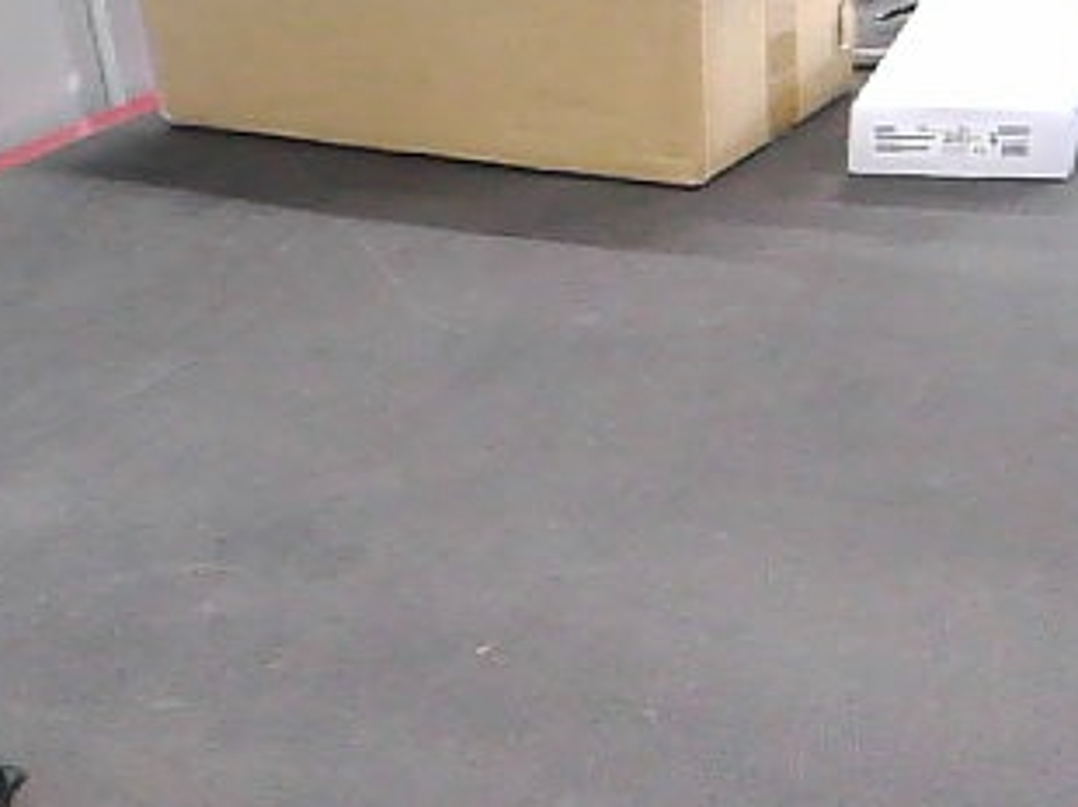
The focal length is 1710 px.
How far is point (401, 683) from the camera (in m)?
0.626
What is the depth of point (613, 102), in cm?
109.3
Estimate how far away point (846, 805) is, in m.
0.550
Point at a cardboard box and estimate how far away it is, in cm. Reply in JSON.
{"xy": [627, 19], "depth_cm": 106.0}
